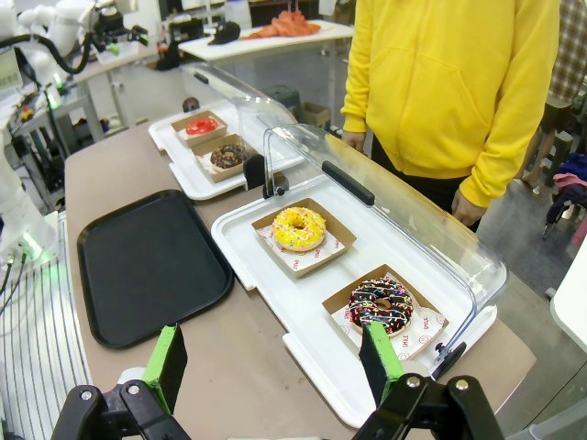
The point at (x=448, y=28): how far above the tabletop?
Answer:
13.6 inches.
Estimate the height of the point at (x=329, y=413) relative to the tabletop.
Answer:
0.0 inches.
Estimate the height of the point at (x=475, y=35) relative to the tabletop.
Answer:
13.7 inches.
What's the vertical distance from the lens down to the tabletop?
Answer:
17.3 inches.
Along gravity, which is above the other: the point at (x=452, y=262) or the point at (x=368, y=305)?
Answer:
The point at (x=452, y=262).
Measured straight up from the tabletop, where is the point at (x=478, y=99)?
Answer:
8.6 inches.
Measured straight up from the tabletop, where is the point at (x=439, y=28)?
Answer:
13.4 inches.
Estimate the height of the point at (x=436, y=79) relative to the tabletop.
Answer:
9.4 inches.
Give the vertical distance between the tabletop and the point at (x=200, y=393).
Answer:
0.0 inches.
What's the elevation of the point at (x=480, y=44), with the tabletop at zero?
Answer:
13.1 inches.
